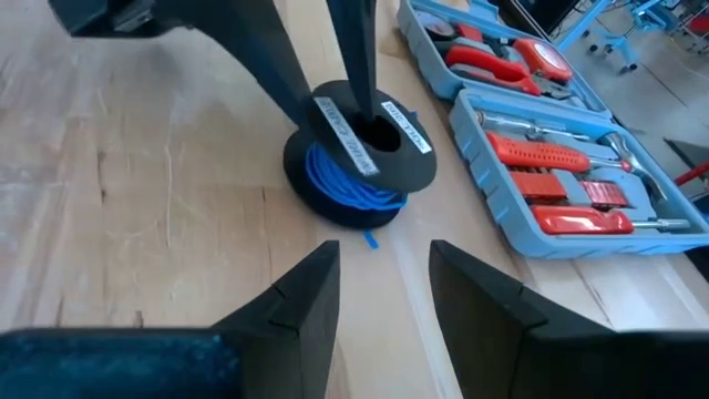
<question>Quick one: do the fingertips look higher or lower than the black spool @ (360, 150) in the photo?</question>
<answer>lower</answer>
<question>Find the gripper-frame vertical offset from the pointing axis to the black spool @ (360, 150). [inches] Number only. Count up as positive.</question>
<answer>0.8</answer>
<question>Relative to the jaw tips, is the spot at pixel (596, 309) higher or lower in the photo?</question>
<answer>lower</answer>
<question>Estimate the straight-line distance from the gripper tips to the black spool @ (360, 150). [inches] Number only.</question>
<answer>2.3</answer>
